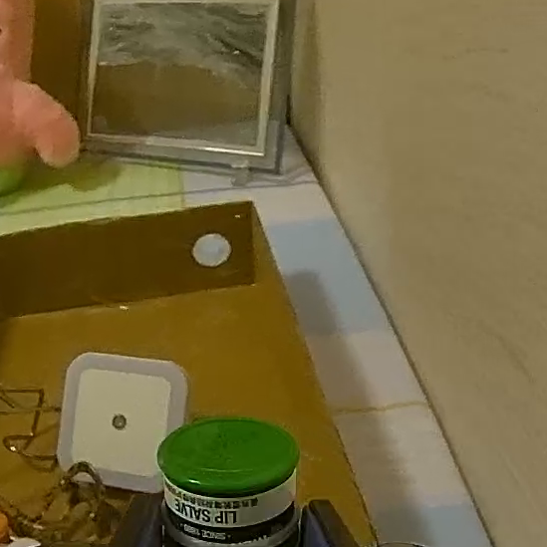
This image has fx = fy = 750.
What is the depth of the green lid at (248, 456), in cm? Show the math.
Actual size ≈ 2.7 cm
Edges: (157, 456), (298, 456)
Apparent size = 298 − 157 = 141 px
Depth = focal length × actual size / apparent size = 750 × 2.7 / 141 = 14.4 cm
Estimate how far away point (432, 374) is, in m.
0.42
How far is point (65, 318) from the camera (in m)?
0.51
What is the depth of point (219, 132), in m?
0.66
